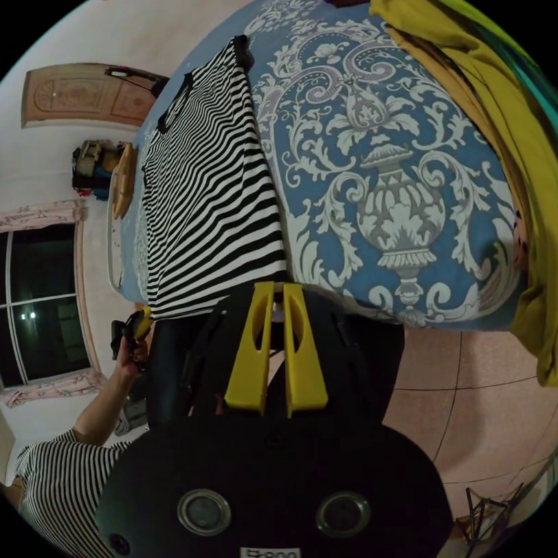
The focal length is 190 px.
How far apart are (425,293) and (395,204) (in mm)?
76

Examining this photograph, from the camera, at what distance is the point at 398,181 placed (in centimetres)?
13.3

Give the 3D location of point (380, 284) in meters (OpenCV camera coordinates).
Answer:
(0.085, 0.004, 0.150)

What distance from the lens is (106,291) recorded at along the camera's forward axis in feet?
8.246

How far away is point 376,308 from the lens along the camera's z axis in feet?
0.521

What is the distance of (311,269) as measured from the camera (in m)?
0.187

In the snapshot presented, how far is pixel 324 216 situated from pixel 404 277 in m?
0.091

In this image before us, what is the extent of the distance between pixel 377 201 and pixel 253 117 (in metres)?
0.230

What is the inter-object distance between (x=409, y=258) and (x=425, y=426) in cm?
85.6

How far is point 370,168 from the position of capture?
0.483 feet

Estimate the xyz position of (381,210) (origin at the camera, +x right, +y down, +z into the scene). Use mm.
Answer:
(86, -58, 145)

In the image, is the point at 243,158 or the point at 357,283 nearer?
the point at 357,283

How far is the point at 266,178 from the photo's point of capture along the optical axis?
0.214m

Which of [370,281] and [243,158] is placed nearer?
[370,281]

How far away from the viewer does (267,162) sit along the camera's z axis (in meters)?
0.222

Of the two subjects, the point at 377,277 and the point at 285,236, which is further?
the point at 285,236

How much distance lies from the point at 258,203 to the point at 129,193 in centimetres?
100.7

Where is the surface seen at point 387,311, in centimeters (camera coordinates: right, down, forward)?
(9.6, 2.8, 15.4)

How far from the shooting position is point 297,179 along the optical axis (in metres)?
0.196

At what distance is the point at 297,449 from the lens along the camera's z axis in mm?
40

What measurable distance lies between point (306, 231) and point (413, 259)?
10.3cm
